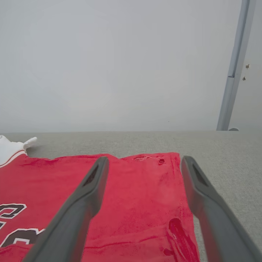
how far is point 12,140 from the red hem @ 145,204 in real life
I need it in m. Best guess: 0.386 meters.
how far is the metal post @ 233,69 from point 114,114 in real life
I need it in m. Best guess: 0.412 meters.
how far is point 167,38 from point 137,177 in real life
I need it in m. Best guess: 0.408 meters.
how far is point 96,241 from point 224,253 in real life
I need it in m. Best guess: 0.191 meters.
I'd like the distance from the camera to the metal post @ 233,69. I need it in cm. It's roughly 55.3 centimeters from the lens.
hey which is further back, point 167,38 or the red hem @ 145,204 Point 167,38 is further away.
